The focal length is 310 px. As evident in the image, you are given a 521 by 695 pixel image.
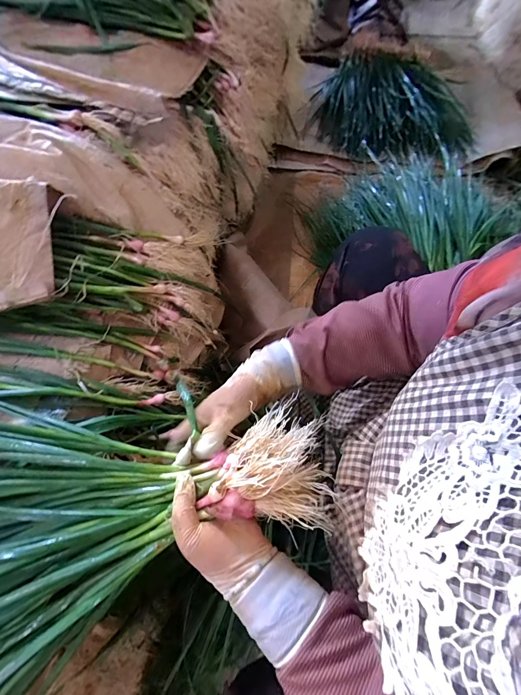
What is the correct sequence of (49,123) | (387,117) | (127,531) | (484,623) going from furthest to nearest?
(387,117)
(49,123)
(127,531)
(484,623)

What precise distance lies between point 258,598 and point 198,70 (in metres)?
0.746

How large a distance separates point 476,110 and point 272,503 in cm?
118.1

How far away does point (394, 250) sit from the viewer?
0.448 m

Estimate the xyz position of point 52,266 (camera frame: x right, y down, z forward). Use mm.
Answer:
(-271, -106, 408)

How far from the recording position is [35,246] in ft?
1.310

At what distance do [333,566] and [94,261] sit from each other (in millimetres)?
503

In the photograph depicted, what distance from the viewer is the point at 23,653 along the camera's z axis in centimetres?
27.4

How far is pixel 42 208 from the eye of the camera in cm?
39.1

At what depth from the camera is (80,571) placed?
29.0cm

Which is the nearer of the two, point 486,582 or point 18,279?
point 486,582

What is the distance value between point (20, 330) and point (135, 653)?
55.0 centimetres

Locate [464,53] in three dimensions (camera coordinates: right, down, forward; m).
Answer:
(0.691, -0.996, 1.062)

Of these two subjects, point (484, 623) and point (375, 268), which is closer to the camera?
point (484, 623)

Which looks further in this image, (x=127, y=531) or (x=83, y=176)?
(x=83, y=176)

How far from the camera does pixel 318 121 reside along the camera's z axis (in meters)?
1.003

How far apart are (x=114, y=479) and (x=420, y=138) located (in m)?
1.090

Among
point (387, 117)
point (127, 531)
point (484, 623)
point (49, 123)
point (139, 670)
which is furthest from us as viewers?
point (387, 117)

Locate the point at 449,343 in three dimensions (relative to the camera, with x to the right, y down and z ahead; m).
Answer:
(0.138, -0.003, 0.230)

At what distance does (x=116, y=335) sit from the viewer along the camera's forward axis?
464 mm

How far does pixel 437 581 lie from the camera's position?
0.172 m

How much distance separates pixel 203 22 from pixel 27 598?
78.9cm

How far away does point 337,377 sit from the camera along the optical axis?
1.160ft
